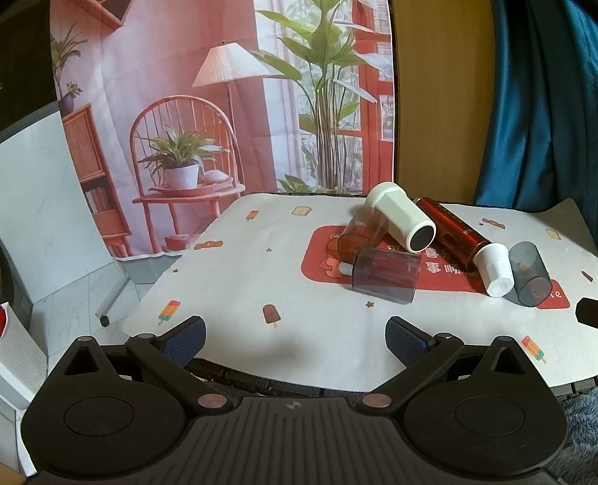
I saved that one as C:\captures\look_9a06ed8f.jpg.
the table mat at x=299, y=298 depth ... 0.408 metres
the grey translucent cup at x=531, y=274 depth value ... 0.305 metres
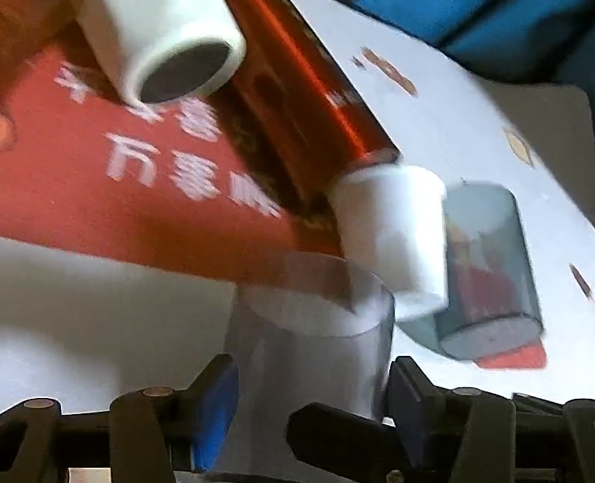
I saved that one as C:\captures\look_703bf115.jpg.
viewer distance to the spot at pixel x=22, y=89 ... 0.239 metres
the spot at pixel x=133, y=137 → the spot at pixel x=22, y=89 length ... 0.064 metres
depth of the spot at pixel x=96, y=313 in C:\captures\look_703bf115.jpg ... 0.208 metres
